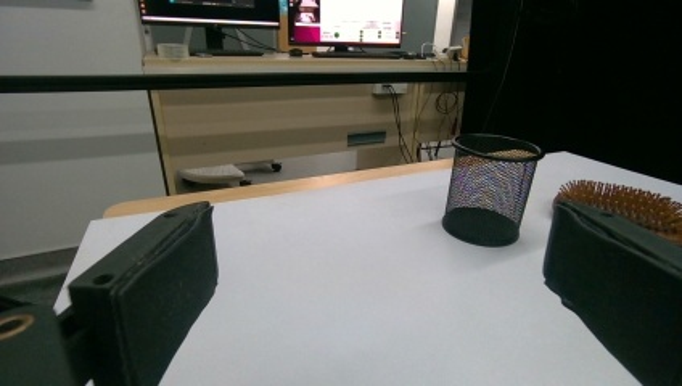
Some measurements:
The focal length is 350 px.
Q1. Ignore everything else; how wide is the cup at (496, 158)?
A1. Maybe 2.9 inches.

Q2. need distance the cup at (496, 158) to the wooden hairbrush at (650, 209)
A2. It comes to 8.4 inches.

Q3. Distance of the cup at (496, 158) from the lens?
A3. That's 12.7 inches.

